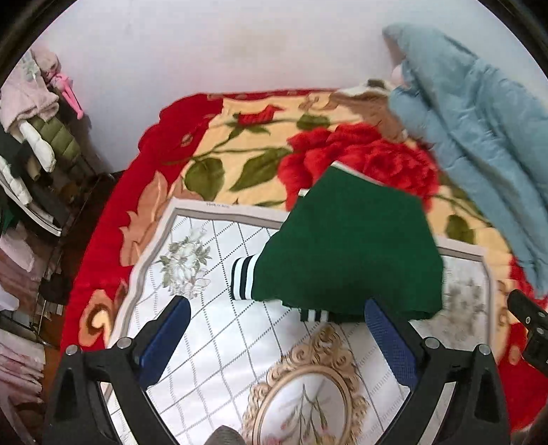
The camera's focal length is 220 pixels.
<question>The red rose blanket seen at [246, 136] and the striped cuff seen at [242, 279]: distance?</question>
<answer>roughly 18.6 in</answer>
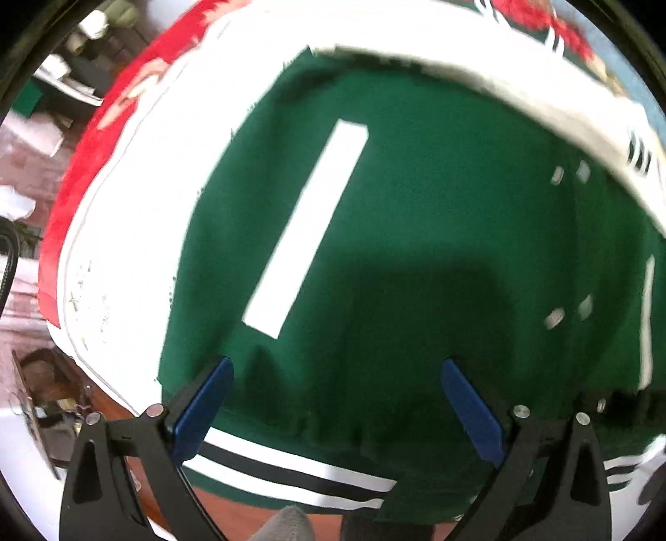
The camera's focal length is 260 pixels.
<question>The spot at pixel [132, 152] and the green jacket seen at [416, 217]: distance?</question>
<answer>roughly 13.5 in</answer>
